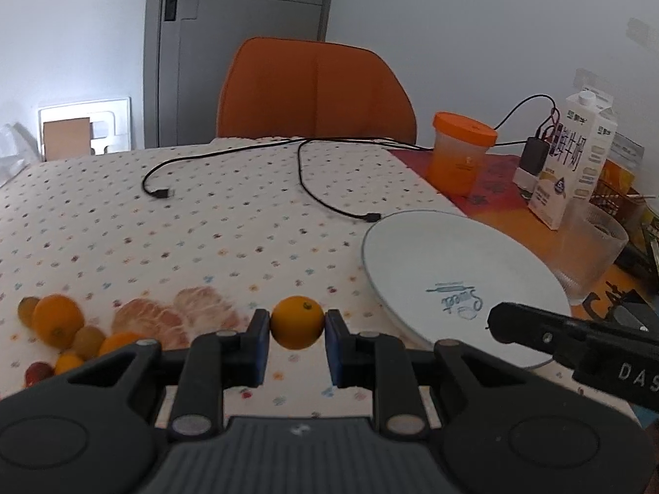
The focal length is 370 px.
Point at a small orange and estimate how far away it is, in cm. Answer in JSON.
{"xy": [297, 319], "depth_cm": 13.9}
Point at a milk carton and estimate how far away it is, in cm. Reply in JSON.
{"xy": [583, 137], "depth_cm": 40.2}
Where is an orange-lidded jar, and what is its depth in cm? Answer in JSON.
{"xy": [463, 139], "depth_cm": 47.4}
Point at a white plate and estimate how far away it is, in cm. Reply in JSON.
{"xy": [438, 270], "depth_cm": 34.2}
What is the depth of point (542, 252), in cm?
42.6
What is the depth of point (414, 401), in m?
0.067
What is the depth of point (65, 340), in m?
0.202
